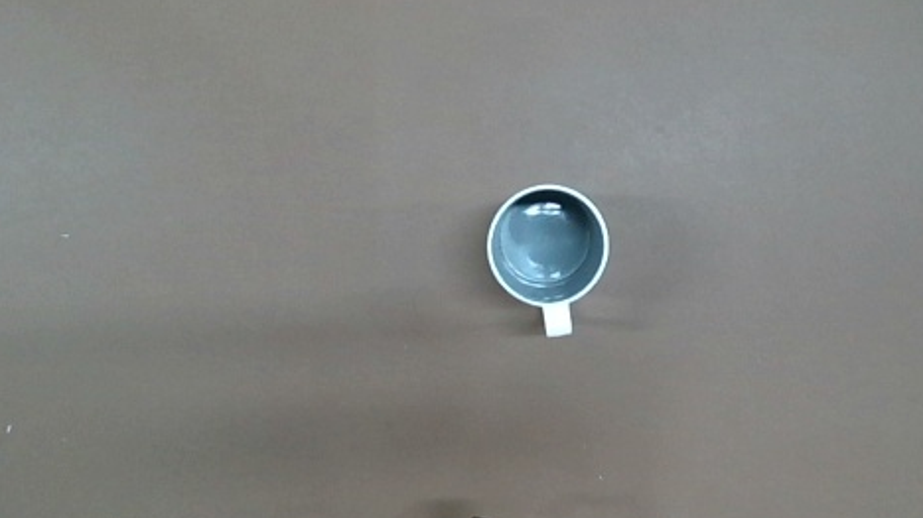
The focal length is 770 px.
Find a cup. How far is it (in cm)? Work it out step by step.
Location: (551, 237)
Edge pixels: (491, 226), (594, 281)
Size in pixels = sqrt((594 - 491)^2 + (281 - 226)^2) = 117 px
Actual size ≈ 9.1 cm
Depth = focal length * actual size / size in pixels = 770 * 9.1 / 117 = 59.9 cm
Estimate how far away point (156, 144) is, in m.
0.600
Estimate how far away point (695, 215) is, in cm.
60.4
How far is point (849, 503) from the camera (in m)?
0.634
